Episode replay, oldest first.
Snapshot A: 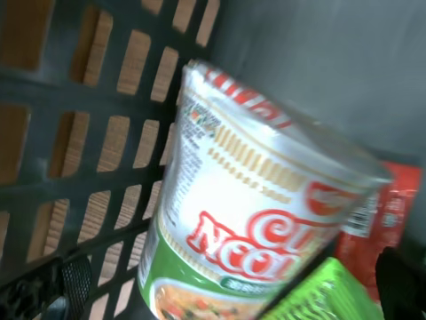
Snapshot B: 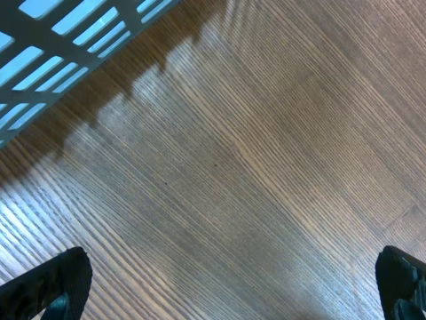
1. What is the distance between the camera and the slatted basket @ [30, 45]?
I'd estimate 13.3 centimetres.
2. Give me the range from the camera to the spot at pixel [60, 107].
The depth is 24.6 centimetres.
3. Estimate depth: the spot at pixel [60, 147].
The depth is 24.9 centimetres.
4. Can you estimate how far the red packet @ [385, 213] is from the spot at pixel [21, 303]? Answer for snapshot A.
It's about 16.0 centimetres.
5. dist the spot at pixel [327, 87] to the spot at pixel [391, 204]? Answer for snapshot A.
~7.4 centimetres
